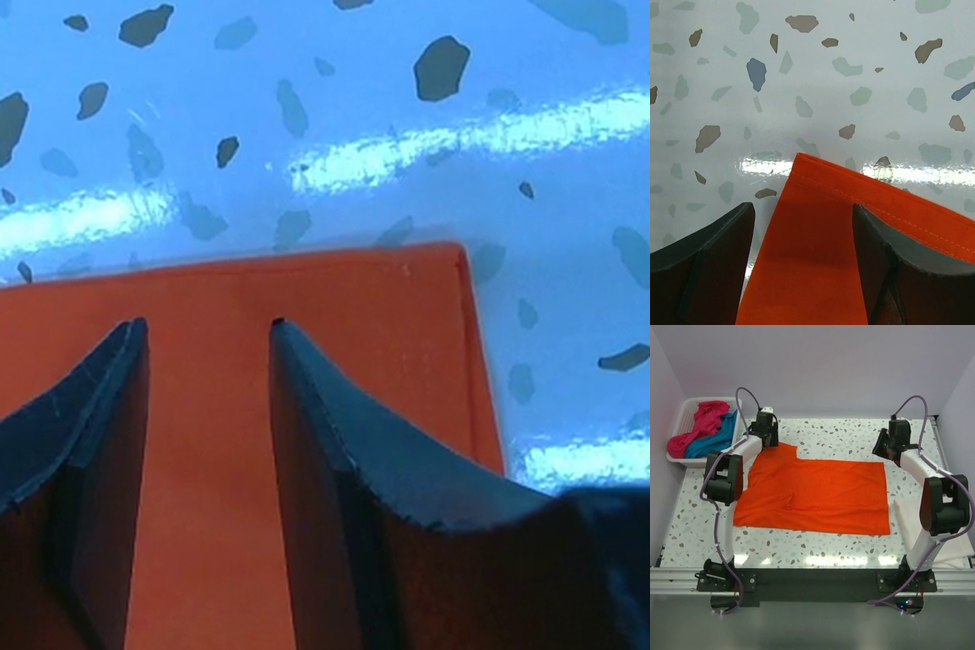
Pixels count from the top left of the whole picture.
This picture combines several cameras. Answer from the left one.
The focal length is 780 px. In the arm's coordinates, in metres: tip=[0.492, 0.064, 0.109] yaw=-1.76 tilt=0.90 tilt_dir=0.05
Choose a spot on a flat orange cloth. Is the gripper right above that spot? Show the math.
Flat orange cloth: pixel (206, 512)
Going straight down, the gripper lands at: (295, 303)
Error right in the image ≈ -0.030 m
Error up in the image ≈ -0.069 m
Image right, in the arm's axes = (cos(yaw), sin(yaw)) = (cos(-1.76), sin(-1.76)) = (-0.188, -0.982)
Image up, in the arm's axes = (-sin(yaw), cos(yaw)) = (0.982, -0.188)
Move = error right × image right + error up × image up = -0.030 × (-0.188, -0.982) + (-0.069) × (0.982, -0.188) = (-0.062, 0.042) m
New position = tip + move = (0.492, 0.064) + (-0.062, 0.042) = (0.430, 0.106) m
Length of the move = √((-0.062)² + 0.042²) = 0.075 m
Lined up (within 0.02 m)? 0.075 ≥ 0.02, so no
